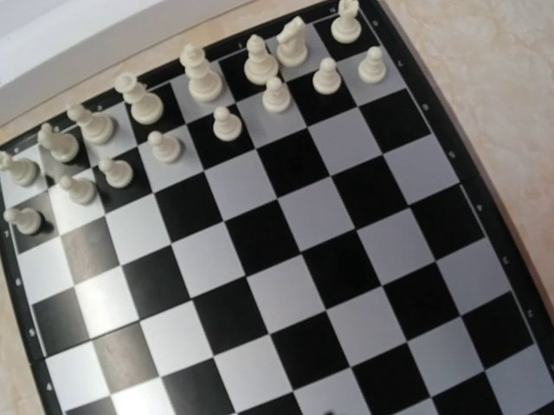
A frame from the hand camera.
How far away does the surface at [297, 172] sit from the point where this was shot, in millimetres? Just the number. 240
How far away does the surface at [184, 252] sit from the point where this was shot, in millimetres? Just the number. 236
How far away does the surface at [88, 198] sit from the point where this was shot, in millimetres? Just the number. 245
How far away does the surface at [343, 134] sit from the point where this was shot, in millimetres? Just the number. 243
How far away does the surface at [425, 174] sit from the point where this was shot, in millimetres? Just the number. 234
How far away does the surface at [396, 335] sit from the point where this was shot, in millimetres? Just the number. 216
